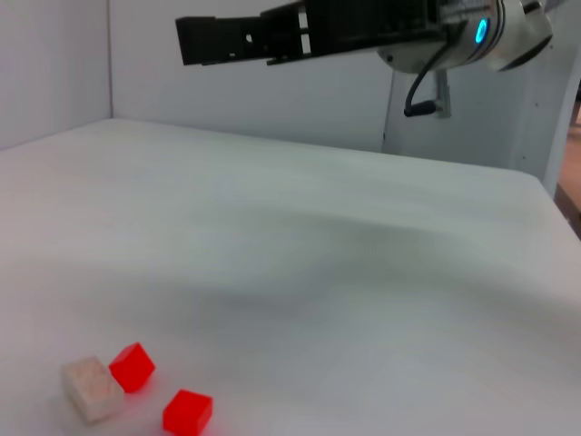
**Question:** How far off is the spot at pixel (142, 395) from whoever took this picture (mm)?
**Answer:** The depth is 255 millimeters.

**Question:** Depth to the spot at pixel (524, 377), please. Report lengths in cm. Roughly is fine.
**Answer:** 29 centimeters from the camera.

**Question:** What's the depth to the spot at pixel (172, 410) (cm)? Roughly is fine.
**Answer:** About 23 centimeters.

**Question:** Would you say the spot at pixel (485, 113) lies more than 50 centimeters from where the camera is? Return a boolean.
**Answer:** True

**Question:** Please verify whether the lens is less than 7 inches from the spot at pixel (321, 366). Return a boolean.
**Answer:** False

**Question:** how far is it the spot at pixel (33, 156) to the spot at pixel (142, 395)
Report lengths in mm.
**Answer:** About 434 millimeters apart.

